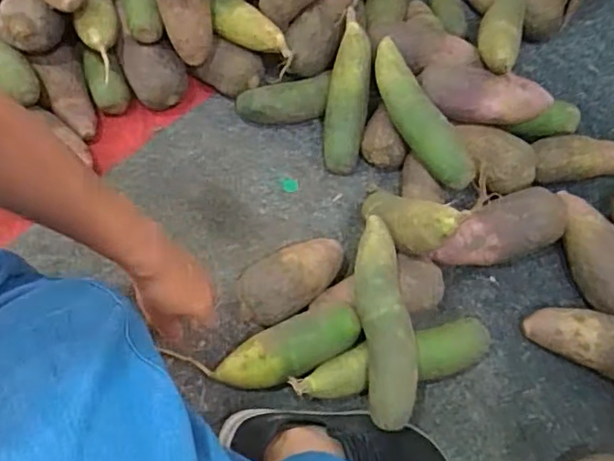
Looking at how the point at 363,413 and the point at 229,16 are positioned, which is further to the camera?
the point at 229,16

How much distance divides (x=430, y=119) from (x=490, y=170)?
0.359ft

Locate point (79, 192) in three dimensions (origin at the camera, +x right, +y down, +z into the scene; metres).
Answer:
(-0.155, -0.026, 0.384)

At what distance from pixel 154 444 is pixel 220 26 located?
0.628 metres

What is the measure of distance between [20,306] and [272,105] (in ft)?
1.635

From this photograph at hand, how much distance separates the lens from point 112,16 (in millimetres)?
741

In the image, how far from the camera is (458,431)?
2.085 feet

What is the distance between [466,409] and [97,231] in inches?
17.94

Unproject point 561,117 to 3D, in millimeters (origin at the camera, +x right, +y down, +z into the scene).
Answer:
(352, -156, 777)

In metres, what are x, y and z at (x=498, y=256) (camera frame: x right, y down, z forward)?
(0.235, 0.032, 0.690)

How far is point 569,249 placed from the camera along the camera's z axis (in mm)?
697

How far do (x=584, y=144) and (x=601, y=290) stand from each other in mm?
205

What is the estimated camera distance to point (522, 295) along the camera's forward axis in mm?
701

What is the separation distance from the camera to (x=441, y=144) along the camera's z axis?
67.4 cm

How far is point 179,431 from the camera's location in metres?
0.270

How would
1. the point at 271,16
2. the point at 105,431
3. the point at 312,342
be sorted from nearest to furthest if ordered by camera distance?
the point at 105,431 → the point at 312,342 → the point at 271,16

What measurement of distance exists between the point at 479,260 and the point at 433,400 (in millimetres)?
178

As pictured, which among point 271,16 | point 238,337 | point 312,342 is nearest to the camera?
point 312,342

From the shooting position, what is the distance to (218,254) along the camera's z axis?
722 millimetres

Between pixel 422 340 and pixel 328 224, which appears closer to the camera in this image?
pixel 422 340

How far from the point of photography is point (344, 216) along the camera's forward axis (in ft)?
2.458

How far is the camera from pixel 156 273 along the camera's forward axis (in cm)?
48.0

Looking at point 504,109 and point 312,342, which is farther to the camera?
point 504,109
